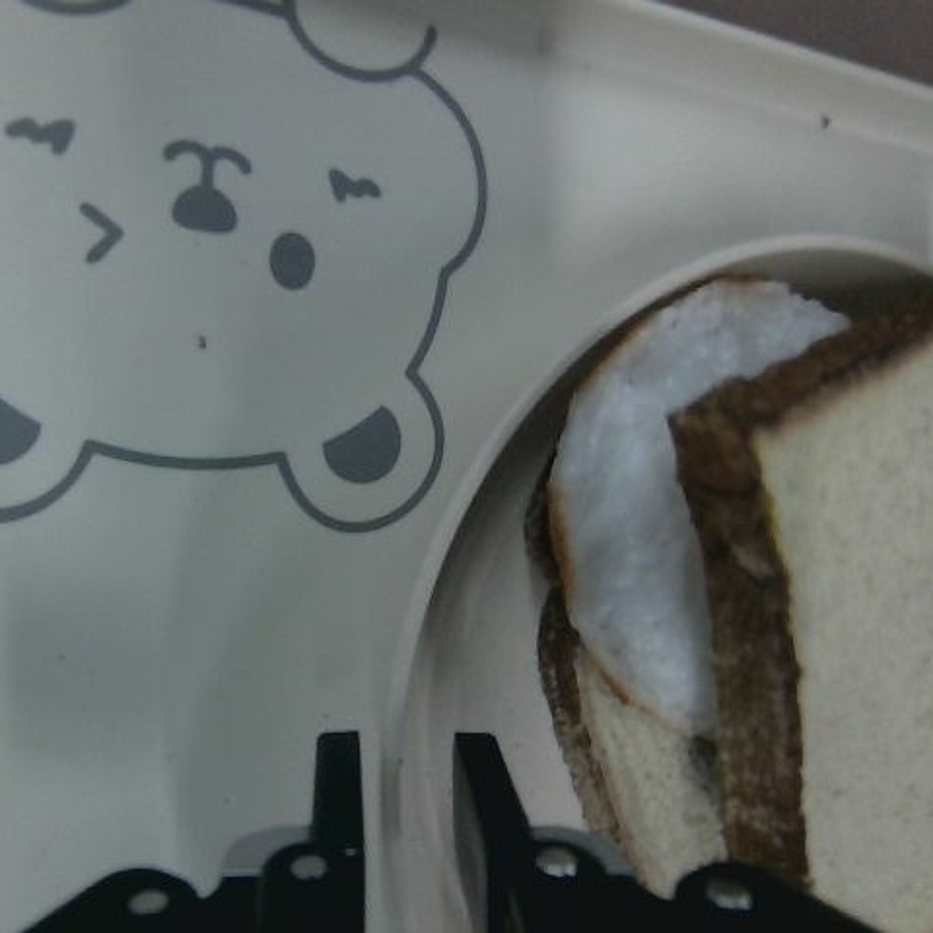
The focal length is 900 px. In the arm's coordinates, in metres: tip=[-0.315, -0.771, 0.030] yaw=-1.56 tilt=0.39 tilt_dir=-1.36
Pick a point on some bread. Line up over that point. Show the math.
Bread: at (858, 582)
Going straight down, the gripper lands at: (338, 738)
Gap right in the image ~ 0.070 m
Gap up in the image ~ 0.036 m
Image right, in the arm's axes = (cos(yaw), sin(yaw)) = (cos(-1.56), sin(-1.56)) = (0.011, -1.000)
Image up, in the arm's axes = (-sin(yaw), cos(yaw)) = (1.000, 0.011)
Move = gap right * image right + gap up * image up = 0.070 * (0.011, -1.000) + 0.036 * (1.000, 0.011) = (0.037, -0.070) m
Target = tip + move = (-0.315, -0.771) + (0.037, -0.070) = (-0.278, -0.841) m
Distance to move = sqrt(0.037**2 + (-0.070)**2) = 0.079 m
Already lined up (within 0.02 m)? 0.079 >= 0.02, so no
